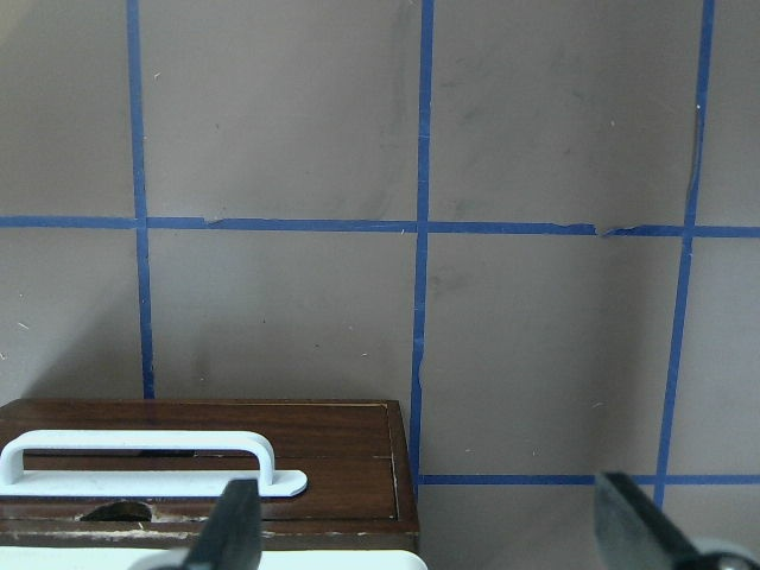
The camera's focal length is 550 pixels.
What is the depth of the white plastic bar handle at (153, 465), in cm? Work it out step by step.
Physical size ~ 4.4 cm
Edges: (153, 430), (153, 495)
Size in the image = 495 - 430 = 65 px
Depth = focal length * physical size / size in the image = 550 * 4.4 / 65 = 37.2 cm
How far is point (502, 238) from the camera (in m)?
0.479
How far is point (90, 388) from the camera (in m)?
0.498
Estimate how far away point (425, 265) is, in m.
0.482
